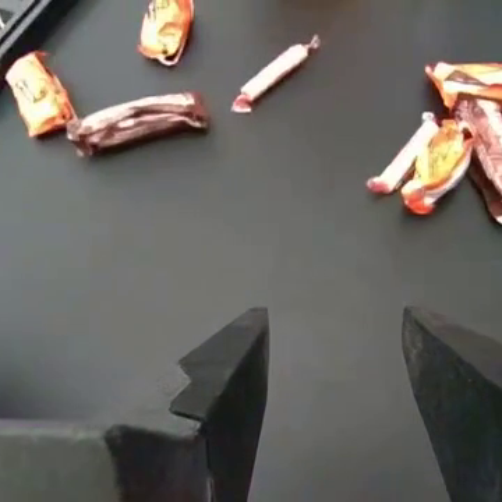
If only the left half of the picture were kept, would the orange packet at (46, 112) be cropped out?
No.
A horizontal scan of the image sees the orange-red packet at (492, 81) before the orange packet at (46, 112). At which edge, right or left, does the scan finish?
Left.
